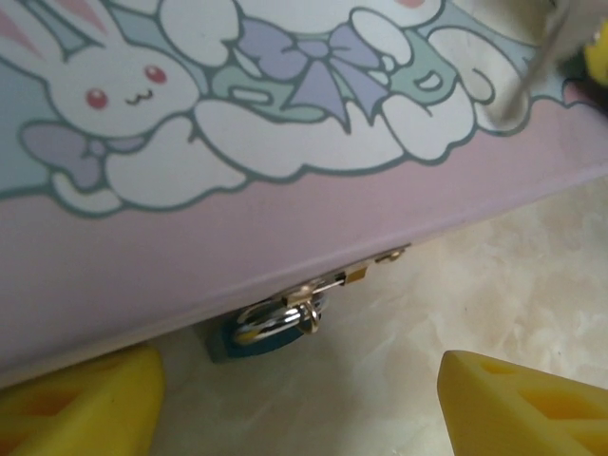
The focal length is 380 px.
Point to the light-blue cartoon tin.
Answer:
(285,228)

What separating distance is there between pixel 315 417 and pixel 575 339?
0.403 feet

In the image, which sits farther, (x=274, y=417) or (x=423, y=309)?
(x=423, y=309)

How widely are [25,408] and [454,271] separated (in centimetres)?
13.6

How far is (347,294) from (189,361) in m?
0.053

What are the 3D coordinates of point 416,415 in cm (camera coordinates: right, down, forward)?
(3.8, 5.9, 11.9)

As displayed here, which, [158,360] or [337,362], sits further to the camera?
[337,362]

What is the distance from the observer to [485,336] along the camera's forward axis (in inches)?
5.50

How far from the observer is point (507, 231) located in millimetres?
163

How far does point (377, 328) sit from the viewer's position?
12.4 cm

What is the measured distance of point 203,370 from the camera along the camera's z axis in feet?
0.331

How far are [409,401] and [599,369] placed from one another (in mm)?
99

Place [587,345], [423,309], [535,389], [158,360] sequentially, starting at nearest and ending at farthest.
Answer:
[535,389] < [158,360] < [423,309] < [587,345]

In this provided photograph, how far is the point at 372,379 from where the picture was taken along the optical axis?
0.387ft

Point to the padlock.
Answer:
(269, 329)

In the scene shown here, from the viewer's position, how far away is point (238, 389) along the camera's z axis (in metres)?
0.103

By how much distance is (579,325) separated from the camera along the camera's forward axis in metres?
0.160

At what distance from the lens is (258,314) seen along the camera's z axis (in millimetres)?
92

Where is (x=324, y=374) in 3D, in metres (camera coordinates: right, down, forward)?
(0.008, 0.043, 0.113)
